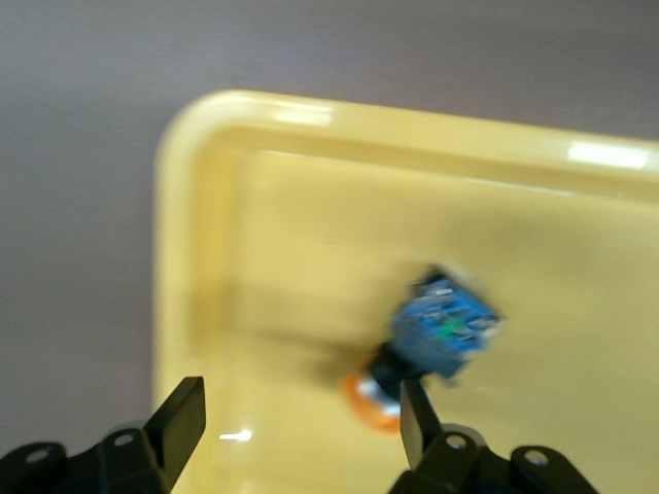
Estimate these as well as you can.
Q1. Is the yellow tray near (305,208) beyond where the jaws end up after a 9 centimetres advance along their pointing direction?
A1. No.

Q2. How much up or down, in end-effector terms, separates the jaws' aim from the yellow tray near (305,208)? Answer in centimetres. Round it. Don't use digits.
A2. Eight centimetres up.

